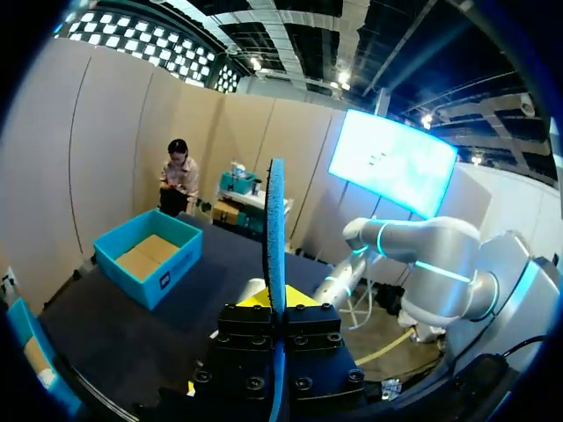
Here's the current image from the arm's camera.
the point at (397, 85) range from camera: 112 inches
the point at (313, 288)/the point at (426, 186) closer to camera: The point at (313, 288)
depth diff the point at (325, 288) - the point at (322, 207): -67 inches
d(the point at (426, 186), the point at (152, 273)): 66 inches
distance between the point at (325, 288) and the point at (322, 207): 69 inches
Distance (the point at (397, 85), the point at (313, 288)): 183 inches
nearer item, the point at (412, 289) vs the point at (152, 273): The point at (412, 289)
